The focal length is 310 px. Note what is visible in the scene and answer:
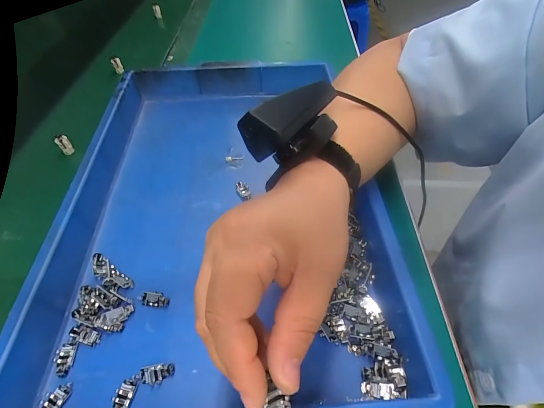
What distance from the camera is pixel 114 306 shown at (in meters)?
0.256

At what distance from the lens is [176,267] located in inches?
11.11

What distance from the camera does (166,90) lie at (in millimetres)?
440

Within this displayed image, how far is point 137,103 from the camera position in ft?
1.383

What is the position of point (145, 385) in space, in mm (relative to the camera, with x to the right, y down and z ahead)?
(-92, 132, 224)

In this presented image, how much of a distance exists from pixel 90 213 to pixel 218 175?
0.134 m

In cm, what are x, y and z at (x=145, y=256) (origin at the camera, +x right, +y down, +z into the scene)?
(-12.0, 5.0, 29.3)

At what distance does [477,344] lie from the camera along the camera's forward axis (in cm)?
22.2

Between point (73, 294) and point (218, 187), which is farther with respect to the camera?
point (218, 187)

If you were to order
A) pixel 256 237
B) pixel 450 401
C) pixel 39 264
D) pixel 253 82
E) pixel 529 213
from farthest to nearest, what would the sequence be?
1. pixel 253 82
2. pixel 39 264
3. pixel 529 213
4. pixel 450 401
5. pixel 256 237

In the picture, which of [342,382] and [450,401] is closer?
[450,401]

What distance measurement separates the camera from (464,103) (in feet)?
0.777

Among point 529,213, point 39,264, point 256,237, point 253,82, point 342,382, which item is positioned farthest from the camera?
point 253,82

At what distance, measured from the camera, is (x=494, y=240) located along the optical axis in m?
0.226

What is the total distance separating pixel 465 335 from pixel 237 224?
8.51 inches

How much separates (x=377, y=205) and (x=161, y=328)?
20.7cm

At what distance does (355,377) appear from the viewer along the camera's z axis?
22.7 cm

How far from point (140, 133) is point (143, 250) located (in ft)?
0.605

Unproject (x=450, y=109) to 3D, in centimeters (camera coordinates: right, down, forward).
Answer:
(14.2, -7.5, 24.5)

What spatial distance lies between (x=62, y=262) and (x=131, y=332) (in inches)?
3.31

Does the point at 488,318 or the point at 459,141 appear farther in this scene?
the point at 459,141

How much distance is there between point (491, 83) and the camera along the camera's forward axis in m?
0.223

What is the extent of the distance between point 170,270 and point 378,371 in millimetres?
189
